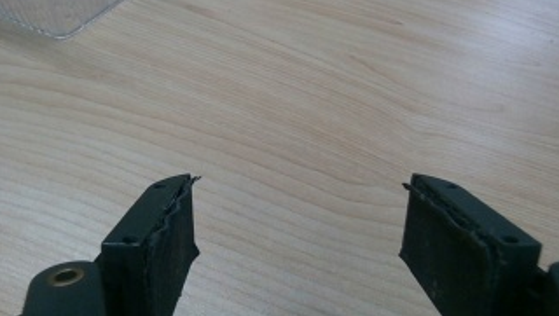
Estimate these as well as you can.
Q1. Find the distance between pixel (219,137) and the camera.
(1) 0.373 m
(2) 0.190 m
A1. (2)

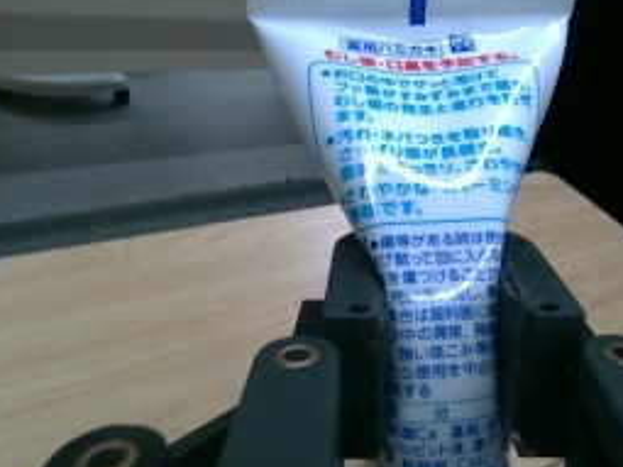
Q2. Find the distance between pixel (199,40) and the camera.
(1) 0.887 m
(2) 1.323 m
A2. (2)

